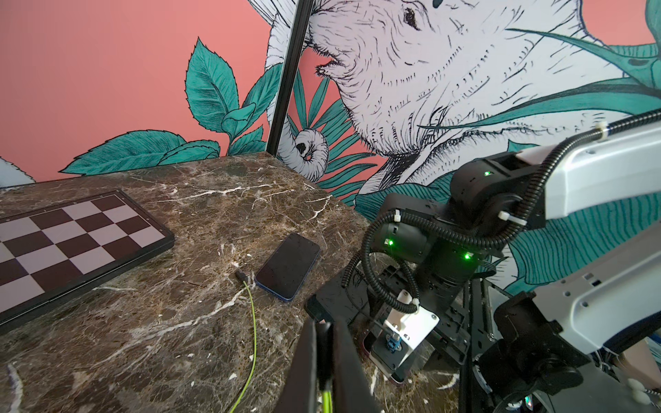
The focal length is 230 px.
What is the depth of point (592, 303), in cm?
26.2
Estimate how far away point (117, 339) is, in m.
0.258
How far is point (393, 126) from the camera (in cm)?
65.2
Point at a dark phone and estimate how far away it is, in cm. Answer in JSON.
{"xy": [329, 300], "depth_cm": 39.2}
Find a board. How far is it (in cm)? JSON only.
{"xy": [71, 243], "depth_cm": 29.6}
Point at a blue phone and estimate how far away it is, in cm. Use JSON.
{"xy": [287, 266], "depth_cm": 41.9}
